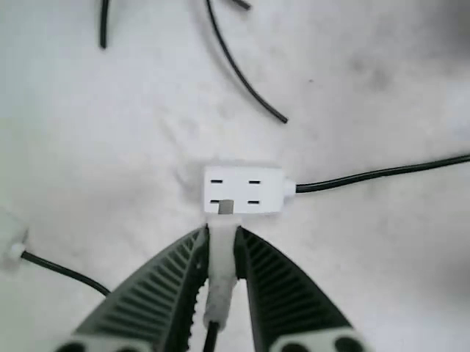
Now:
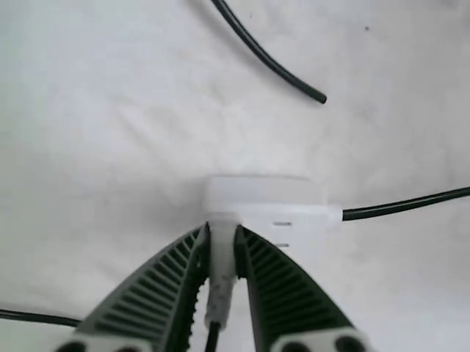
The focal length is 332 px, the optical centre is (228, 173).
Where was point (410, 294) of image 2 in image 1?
[358, 280]
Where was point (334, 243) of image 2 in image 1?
[293, 218]
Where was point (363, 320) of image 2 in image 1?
hidden
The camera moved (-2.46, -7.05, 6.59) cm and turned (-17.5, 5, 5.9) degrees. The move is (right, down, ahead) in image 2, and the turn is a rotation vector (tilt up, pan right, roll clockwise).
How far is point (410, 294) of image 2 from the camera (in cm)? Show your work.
Match in image 1: (358, 280)
Lens distortion: small
With the camera's turn undone = (358, 280) rotated by (17.5, -5, -5.9) degrees = (325, 162)
Shift in y = 162 - 294 = -132 px
Pixels from centre = 162 - 173 = -11 px
Depth = (focal length · move down - pixels from centre · move ahead) / shift = (332 · (-7.05) - (-11) · 6.59) / (-132) = (-2340.6 - (-72.49)) / (-132) = -2268.11 / (-132) = 17.2 cm
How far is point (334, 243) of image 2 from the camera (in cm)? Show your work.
Match in image 1: (293, 218)
Lens distortion: small
With the camera's turn undone = (293, 218) rotated by (17.5, -5, -5.9) degrees = (263, 111)
Shift in y = 111 - 243 = -132 px
Pixels from centre = 111 - 173 = -62 px
Depth = (focal length · move down - pixels from centre · move ahead) / shift = (332 · (-7.05) - (-62) · 6.59) / (-132) = (-2340.6 - (-408.58)) / (-132) = -1932.02 / (-132) = 14.6 cm
